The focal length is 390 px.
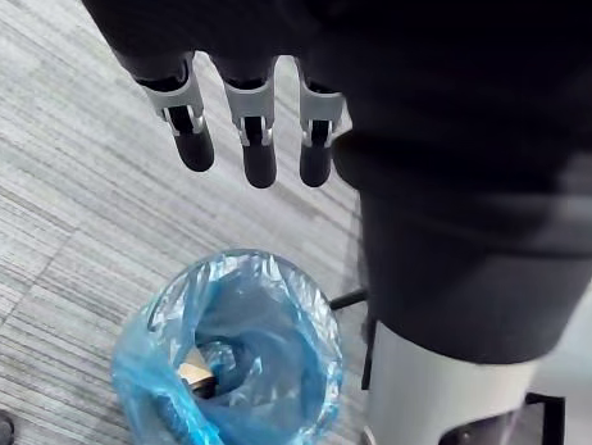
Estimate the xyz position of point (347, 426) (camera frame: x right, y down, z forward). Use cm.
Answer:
(9.6, 37.8, 70.3)

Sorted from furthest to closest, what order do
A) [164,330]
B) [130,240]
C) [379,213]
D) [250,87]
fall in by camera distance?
1. [130,240]
2. [164,330]
3. [250,87]
4. [379,213]

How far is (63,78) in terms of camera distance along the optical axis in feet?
2.16

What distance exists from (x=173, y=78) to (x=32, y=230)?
55.8 centimetres

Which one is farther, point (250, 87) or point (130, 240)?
point (130, 240)

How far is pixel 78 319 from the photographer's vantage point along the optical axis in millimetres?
561

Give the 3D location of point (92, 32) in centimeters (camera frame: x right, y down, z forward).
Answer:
(-34.3, -32.2, 70.4)

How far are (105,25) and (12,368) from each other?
584 mm

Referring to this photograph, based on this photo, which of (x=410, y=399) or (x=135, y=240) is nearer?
(x=410, y=399)

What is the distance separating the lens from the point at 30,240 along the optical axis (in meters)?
0.57

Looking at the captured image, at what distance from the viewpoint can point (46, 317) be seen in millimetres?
547

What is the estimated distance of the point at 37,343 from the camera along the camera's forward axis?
535mm

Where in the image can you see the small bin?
(158,391)

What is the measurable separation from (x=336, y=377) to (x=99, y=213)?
428 millimetres

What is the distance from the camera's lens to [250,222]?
72.4cm

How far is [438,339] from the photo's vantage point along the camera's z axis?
2.28 inches

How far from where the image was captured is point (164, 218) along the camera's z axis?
65.5 cm

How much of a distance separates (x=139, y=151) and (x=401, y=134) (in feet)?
2.25

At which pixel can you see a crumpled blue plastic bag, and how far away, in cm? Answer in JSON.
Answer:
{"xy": [297, 362], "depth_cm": 46.2}
